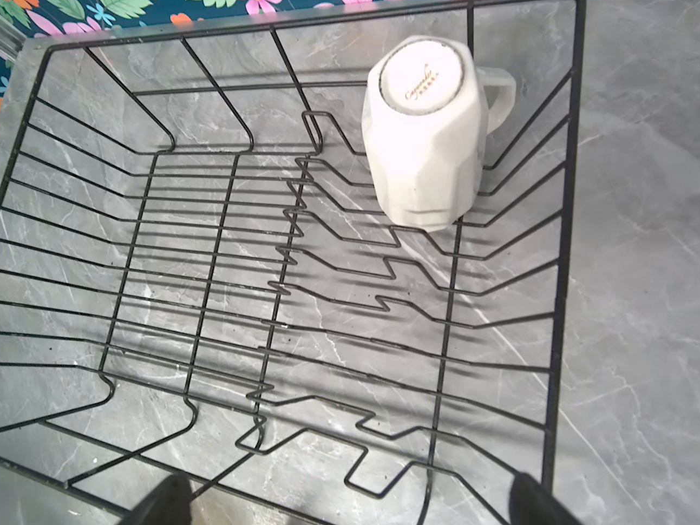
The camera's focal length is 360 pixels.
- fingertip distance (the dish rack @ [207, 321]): 309 mm
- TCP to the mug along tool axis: 146 mm
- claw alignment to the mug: Right 48 mm and up 74 mm
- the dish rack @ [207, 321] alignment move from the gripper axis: Left 136 mm and down 110 mm
